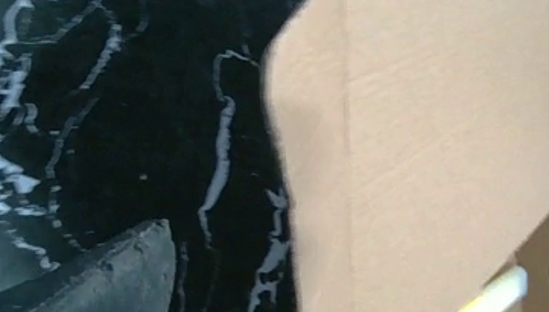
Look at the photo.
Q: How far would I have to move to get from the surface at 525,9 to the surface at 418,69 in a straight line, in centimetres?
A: 8.1
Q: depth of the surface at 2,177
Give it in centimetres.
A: 22.4
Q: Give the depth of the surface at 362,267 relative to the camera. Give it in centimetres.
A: 22.7
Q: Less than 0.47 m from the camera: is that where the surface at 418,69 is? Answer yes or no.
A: yes
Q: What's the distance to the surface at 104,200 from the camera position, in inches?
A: 9.8
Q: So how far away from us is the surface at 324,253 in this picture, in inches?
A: 8.0
